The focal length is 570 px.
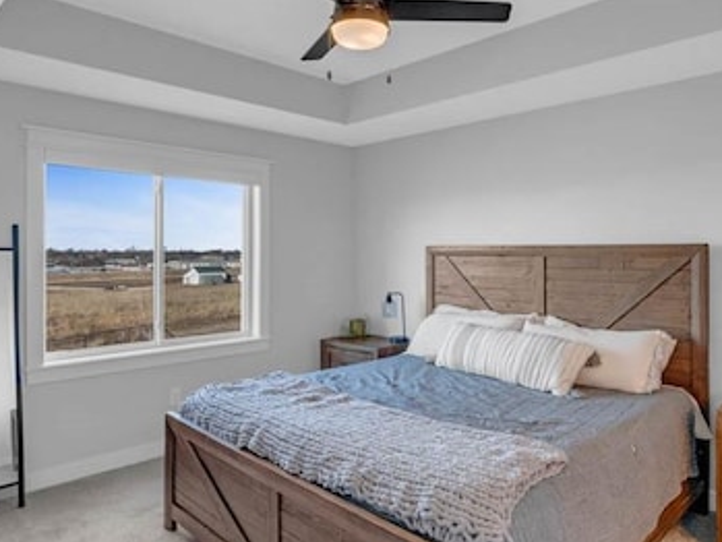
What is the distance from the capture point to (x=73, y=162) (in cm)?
376

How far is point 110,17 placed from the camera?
3214mm

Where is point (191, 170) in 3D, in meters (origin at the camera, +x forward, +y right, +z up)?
(4.25, -1.21, 0.73)

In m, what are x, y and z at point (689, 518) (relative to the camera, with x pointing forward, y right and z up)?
(3.02, 1.78, -1.33)

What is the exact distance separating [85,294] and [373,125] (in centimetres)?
235

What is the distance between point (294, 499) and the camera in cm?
220

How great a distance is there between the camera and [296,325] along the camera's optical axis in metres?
4.93

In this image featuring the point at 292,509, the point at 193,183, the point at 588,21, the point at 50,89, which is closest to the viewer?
the point at 292,509

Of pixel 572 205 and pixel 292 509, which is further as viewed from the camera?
pixel 572 205

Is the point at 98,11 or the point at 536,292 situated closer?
the point at 98,11

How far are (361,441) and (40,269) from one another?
2532 millimetres

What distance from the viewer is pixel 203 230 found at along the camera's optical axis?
451cm

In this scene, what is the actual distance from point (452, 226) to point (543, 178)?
0.85 m

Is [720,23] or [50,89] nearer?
[720,23]

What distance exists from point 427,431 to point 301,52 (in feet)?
8.34

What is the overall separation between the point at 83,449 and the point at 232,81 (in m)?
2.54

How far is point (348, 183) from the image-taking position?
17.4ft

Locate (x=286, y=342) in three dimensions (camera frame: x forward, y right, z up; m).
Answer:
(4.85, -0.60, -0.59)

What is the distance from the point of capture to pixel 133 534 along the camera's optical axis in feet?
9.98

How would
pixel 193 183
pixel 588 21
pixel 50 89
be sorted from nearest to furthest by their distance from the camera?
pixel 588 21, pixel 50 89, pixel 193 183

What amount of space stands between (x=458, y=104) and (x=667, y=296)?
178 centimetres

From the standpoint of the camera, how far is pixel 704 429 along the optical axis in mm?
3056

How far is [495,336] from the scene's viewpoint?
3.41 meters
